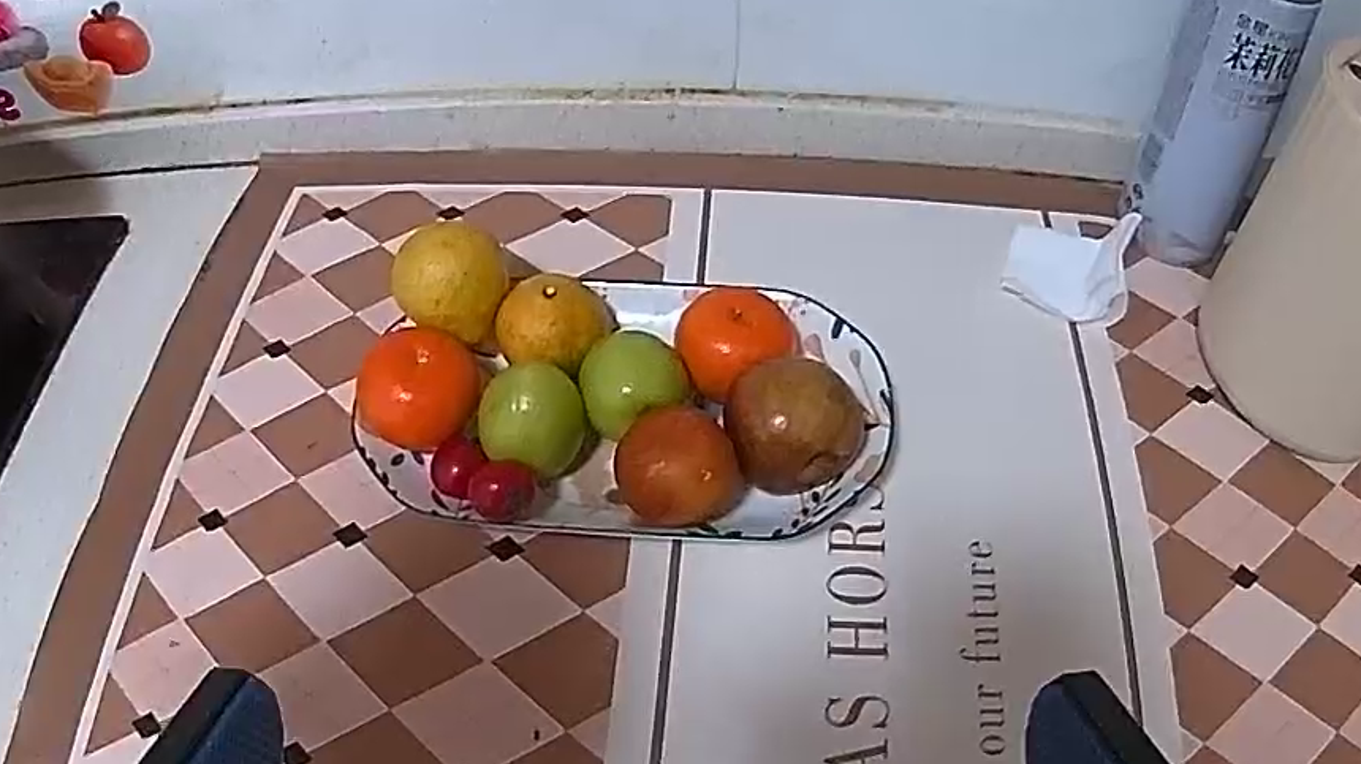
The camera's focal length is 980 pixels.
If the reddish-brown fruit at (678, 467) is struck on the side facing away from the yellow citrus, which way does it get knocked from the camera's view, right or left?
left
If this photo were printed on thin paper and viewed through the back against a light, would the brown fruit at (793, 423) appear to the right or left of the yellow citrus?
left
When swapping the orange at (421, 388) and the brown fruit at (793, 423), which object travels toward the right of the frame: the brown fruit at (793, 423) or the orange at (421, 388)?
the orange
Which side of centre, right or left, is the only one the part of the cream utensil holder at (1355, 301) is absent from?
left
